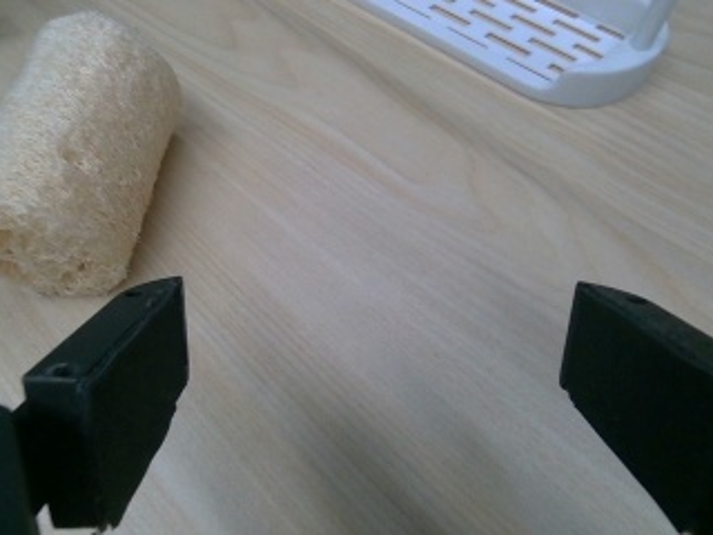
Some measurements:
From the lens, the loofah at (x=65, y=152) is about 13.0cm away.
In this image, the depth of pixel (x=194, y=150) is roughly 18.7cm.
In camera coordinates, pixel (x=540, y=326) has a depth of 14.9cm.
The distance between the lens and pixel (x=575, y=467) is 12.9cm.
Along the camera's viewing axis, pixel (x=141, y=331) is 7.4cm out.
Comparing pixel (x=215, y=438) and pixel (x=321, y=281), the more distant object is pixel (x=321, y=281).
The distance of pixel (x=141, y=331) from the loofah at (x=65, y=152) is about 8.6cm.
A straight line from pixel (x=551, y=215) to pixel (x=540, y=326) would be 4.3cm long.
